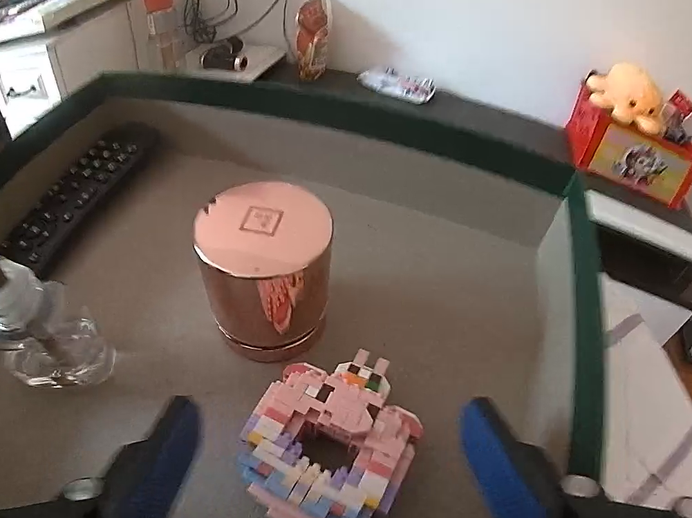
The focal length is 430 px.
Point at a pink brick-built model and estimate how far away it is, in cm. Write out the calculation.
Location: (341, 405)
Opposite edges: (256, 406), (405, 476)
Size in pixels = √((405 - 256)² + (476 - 406)²) = 165 px
True size ≈ 5.1 cm
Depth = focal length · true size / size in pixels = 430 · 5.1 / 165 = 13.3 cm
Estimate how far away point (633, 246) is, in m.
0.800
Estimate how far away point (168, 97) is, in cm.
21.8
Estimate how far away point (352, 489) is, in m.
0.114
